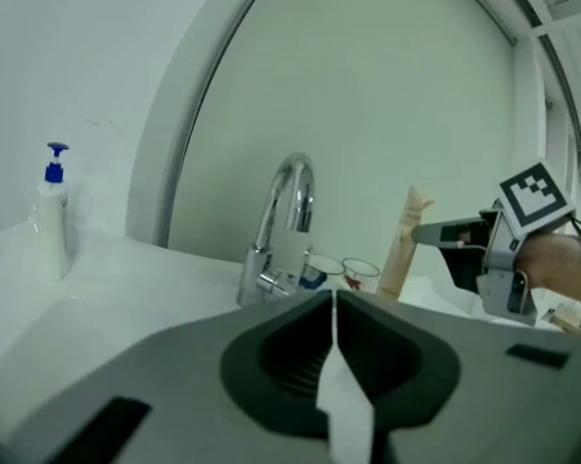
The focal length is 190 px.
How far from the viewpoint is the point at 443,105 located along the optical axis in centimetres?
49.3

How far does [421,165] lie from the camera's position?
54.6 cm

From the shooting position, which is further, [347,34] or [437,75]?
[437,75]

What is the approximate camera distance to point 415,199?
9.76 inches

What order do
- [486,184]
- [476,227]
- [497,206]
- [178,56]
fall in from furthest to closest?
[486,184]
[178,56]
[476,227]
[497,206]

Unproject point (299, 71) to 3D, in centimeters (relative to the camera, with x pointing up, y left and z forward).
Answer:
(42.2, -0.4, 41.3)

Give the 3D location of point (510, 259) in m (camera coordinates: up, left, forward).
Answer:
(-0.037, -0.193, 0.108)

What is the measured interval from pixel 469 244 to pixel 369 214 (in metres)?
0.411

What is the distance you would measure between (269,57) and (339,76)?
0.202 meters

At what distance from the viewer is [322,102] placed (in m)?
0.446

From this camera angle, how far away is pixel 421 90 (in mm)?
467

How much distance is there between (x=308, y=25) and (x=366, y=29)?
204 millimetres

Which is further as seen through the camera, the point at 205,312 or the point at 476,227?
the point at 205,312

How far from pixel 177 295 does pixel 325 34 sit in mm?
725

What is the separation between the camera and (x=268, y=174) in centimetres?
48.2

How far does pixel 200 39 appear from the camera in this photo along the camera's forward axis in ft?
0.945

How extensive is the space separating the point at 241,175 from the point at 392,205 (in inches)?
18.28

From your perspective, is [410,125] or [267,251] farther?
[410,125]

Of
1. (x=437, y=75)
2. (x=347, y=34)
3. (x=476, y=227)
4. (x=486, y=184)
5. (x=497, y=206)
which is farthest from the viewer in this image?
(x=486, y=184)

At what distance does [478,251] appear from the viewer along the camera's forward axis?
15.2 cm

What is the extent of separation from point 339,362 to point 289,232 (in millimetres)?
328

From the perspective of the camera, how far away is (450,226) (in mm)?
176

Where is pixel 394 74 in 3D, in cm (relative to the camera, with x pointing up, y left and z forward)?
(51.4, -32.1, 44.0)
